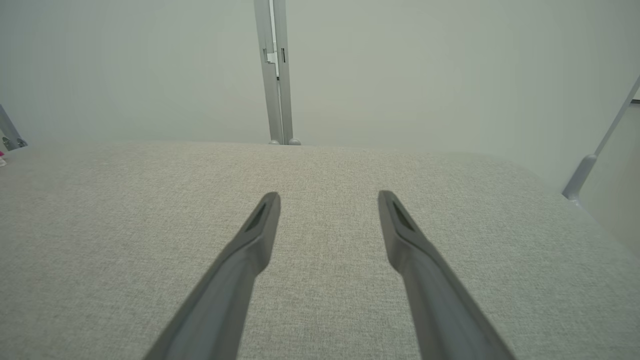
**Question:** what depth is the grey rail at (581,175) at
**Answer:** 0.779 m

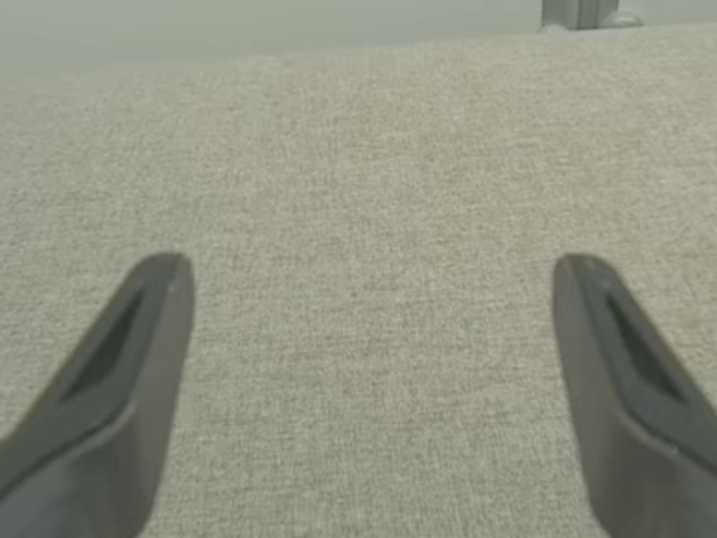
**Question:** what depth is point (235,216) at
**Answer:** 0.317 m

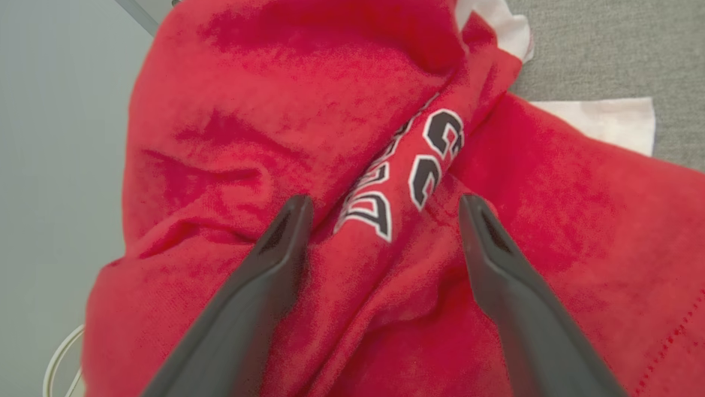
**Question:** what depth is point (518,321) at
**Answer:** 0.068 m

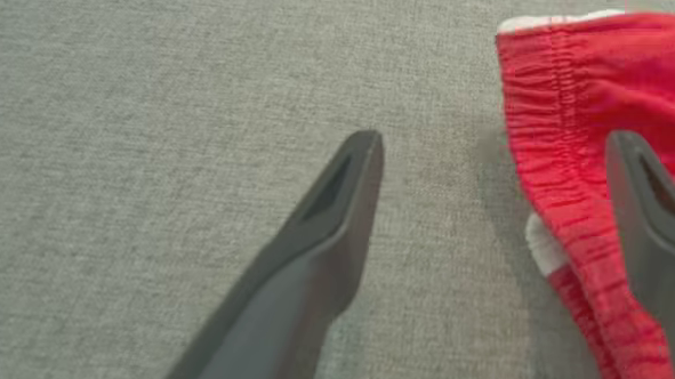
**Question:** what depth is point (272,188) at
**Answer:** 0.165 m

